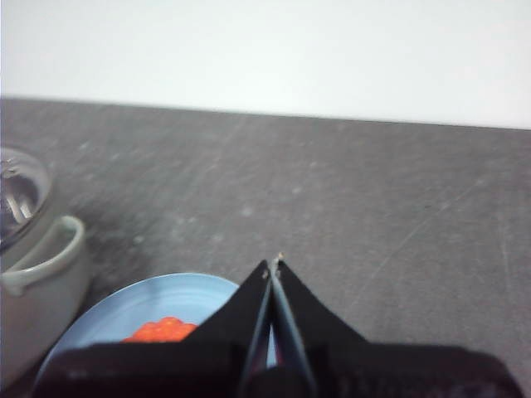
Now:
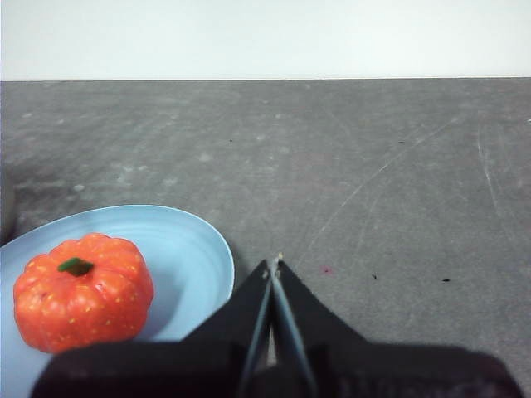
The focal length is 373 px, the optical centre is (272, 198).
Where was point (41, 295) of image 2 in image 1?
hidden
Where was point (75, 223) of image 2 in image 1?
[143, 287]
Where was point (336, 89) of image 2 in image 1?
[368, 133]
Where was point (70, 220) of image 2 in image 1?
[140, 284]
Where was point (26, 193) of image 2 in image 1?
[93, 243]
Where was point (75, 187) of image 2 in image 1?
[135, 239]
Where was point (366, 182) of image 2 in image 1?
[393, 253]
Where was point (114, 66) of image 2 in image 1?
[160, 94]
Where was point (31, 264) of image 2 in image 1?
hidden
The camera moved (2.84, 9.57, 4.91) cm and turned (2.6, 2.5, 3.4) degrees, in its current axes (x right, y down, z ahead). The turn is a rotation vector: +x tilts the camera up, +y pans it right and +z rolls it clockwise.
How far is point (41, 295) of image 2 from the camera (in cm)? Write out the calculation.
In image 1: hidden, so can't triangulate
Estimated depth: about 21.5 cm
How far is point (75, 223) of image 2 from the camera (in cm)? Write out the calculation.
In image 1: (143, 287)
Lens distortion: small
With the camera's turn undone = (143, 287) rotated by (-2.6, -2.5, -3.4) degrees = (129, 315)
Disparity in y = 315 - 223 = 92 px
Pixels from centre = 315 - 198 = 117 px
Depth = (focal length * move down - pixels from centre * move ahead) / disparity = (373 * 9.57 - 117 * 4.91) / 92 = (3569.61 - 574.47) / 92 = 2995.14 / 92 = 32.6 cm
